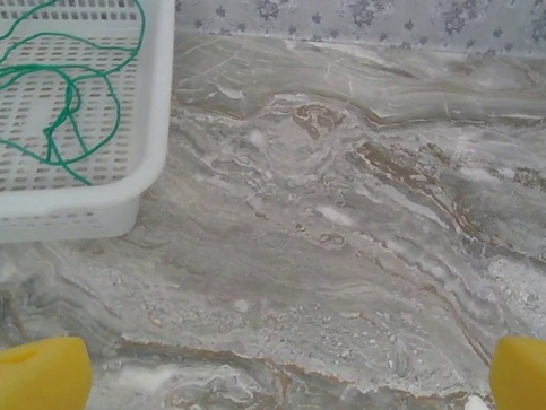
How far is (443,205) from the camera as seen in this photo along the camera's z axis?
15.80 inches

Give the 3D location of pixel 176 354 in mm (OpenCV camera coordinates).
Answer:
(-66, 103, 309)

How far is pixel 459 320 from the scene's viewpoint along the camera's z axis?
0.34 metres

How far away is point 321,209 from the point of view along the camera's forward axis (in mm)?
388

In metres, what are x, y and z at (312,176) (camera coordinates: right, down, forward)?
(0.037, -0.026, 0.409)

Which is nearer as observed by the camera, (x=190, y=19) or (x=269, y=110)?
(x=269, y=110)

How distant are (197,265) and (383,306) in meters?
0.15

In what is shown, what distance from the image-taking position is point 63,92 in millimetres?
438

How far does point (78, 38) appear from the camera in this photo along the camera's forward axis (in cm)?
48.3

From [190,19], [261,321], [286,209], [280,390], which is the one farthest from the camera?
[190,19]

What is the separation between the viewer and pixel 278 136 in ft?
1.43

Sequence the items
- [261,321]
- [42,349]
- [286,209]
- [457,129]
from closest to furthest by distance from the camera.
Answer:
[42,349], [261,321], [286,209], [457,129]

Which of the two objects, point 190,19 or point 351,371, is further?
point 190,19

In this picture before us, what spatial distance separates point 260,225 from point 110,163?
0.14m

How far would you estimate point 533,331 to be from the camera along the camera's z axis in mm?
336

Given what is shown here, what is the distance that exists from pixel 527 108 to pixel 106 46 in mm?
474

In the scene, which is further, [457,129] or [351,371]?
[457,129]

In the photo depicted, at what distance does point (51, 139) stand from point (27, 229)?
0.10m

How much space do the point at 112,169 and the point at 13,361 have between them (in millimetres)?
326

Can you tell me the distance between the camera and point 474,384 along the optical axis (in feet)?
1.02

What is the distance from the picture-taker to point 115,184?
0.26 meters

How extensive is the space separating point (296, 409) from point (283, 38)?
40.8 centimetres

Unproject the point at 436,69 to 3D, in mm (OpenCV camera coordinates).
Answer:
(194, -161, 516)
